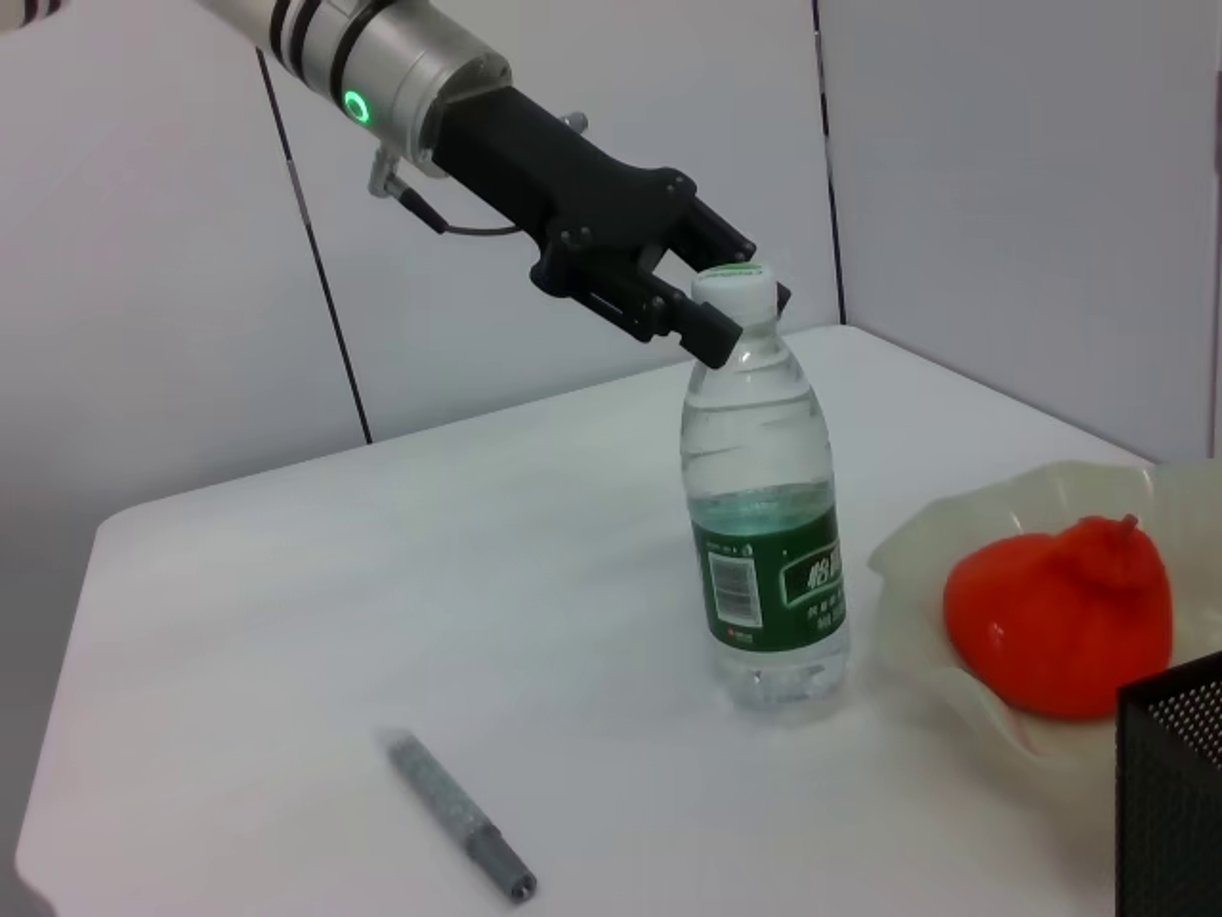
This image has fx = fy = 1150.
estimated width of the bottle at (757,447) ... 59 mm.
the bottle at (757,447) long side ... 184 mm.
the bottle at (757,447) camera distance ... 446 mm.
